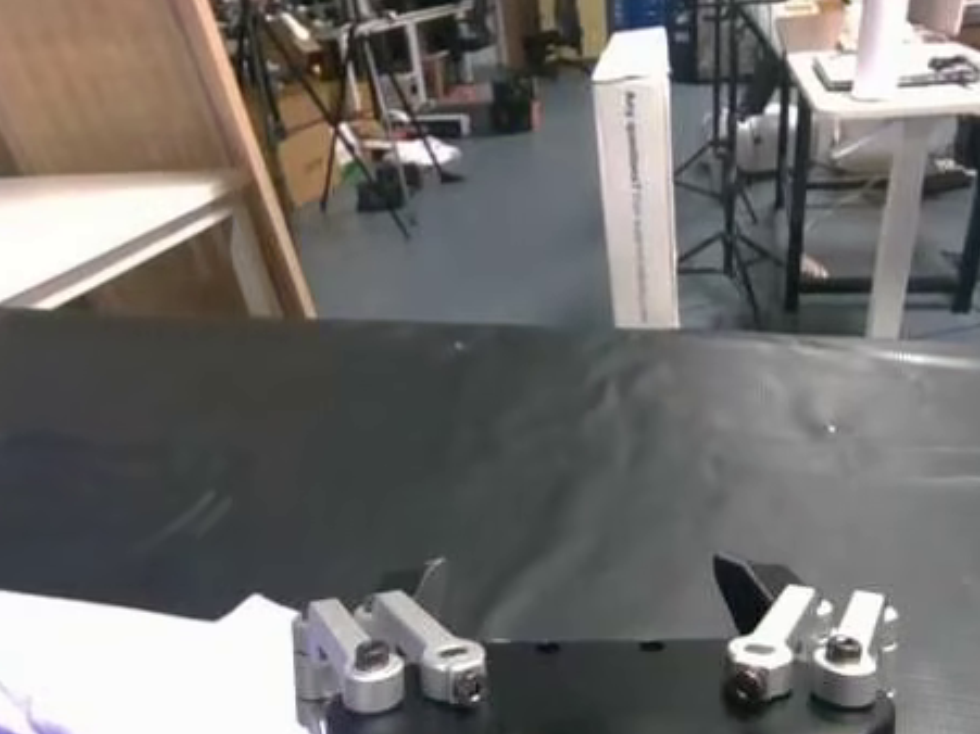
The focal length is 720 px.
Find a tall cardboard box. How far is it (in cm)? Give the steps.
Position in the image: (629, 72)
Endpoints: (601, 180), (670, 177)
Span in pixels = √((670 − 601)² + (180 − 177)²) = 69 px
Actual span ≈ 10.9 cm
Distance = focal length × actual span ÷ span in pixels = 720 × 10.9 ÷ 69 = 113.7 cm
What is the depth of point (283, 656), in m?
0.329
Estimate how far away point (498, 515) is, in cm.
40.3
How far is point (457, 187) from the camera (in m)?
4.058
